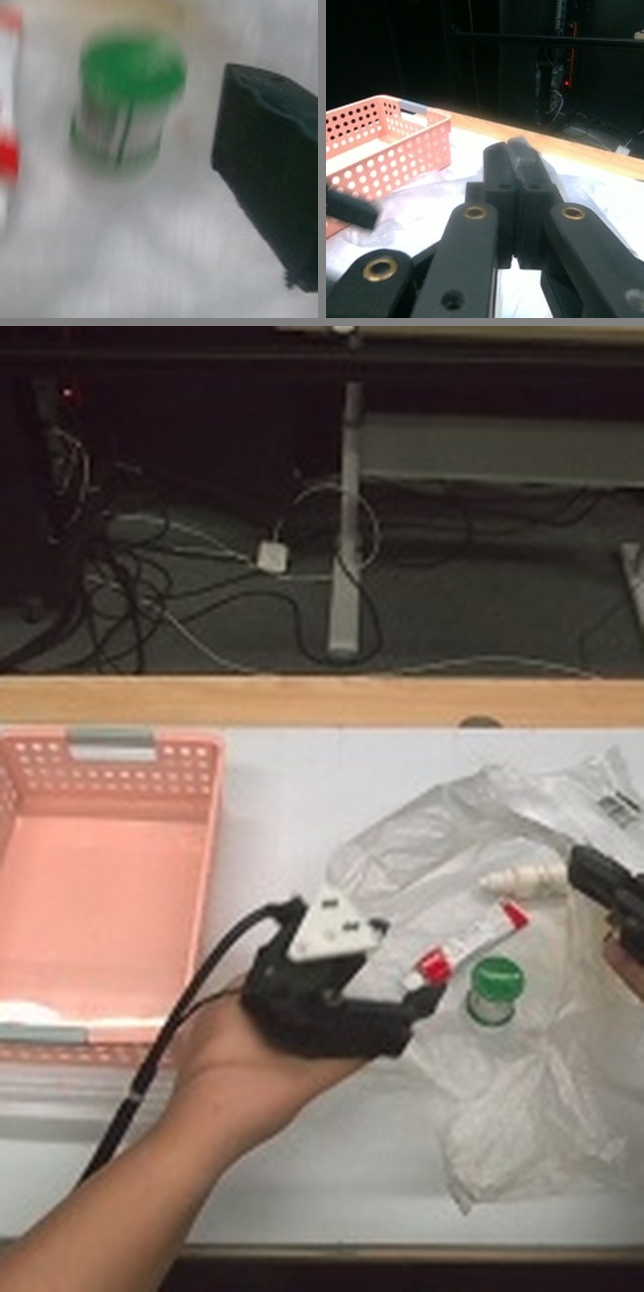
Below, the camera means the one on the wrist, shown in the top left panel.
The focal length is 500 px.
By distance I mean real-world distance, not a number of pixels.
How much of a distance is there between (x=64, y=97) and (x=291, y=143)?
15.5 centimetres

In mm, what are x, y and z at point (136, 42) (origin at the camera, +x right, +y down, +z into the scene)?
(-9, -44, 189)

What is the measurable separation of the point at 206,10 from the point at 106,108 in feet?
0.462

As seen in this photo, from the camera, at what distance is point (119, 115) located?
0.182 metres

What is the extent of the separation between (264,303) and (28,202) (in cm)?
9.7

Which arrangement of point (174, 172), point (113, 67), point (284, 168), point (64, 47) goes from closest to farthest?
1. point (284, 168)
2. point (113, 67)
3. point (174, 172)
4. point (64, 47)

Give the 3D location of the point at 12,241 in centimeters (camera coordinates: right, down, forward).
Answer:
(-5.6, 3.2, 18.5)

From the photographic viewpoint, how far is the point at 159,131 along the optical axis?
0.671ft

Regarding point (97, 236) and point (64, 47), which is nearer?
point (97, 236)

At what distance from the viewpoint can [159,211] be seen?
0.209 meters

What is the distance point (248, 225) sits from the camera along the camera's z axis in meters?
0.217

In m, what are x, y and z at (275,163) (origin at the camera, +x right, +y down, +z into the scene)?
(0.021, 0.001, 0.098)

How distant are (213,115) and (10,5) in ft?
0.405

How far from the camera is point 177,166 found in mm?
225

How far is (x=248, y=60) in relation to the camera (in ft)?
0.908

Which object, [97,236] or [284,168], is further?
[97,236]

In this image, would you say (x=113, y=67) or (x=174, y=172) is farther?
(x=174, y=172)

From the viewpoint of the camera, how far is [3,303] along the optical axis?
17.2 centimetres

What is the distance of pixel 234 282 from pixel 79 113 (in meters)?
0.088

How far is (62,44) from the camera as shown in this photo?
251 mm

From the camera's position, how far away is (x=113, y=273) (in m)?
0.190

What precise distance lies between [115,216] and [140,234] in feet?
0.040

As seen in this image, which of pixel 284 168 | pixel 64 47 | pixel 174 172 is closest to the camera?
pixel 284 168
